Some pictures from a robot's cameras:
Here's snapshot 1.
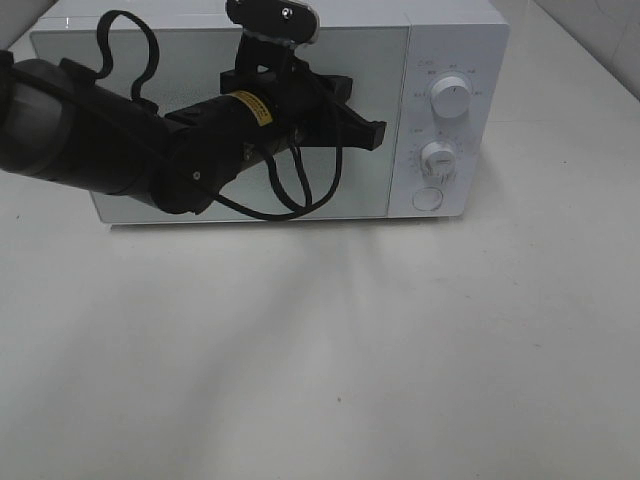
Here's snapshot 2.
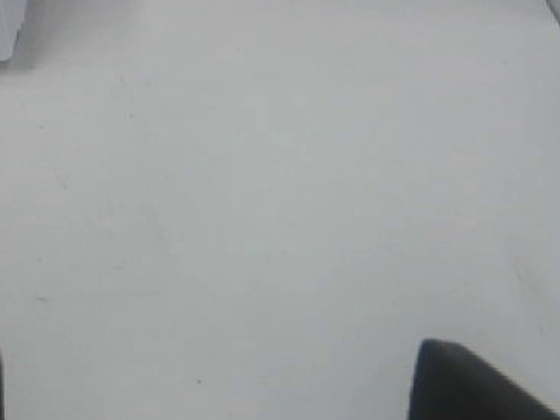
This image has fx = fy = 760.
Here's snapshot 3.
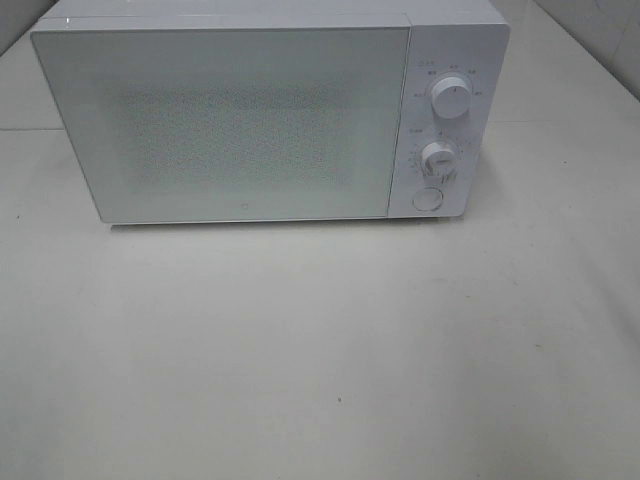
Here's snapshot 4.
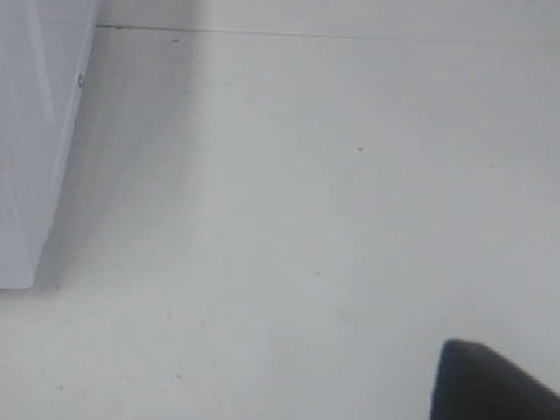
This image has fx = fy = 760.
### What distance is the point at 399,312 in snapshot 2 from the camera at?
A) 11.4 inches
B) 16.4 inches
B)

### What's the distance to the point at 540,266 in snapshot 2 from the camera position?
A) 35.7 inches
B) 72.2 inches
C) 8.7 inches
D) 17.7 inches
D)

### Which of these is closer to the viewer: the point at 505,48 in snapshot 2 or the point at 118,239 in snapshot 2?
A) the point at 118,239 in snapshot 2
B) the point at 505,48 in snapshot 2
A)

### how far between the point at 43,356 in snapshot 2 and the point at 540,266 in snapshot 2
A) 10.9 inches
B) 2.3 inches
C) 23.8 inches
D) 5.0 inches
A)

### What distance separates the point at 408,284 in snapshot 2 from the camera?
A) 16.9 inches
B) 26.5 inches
A)

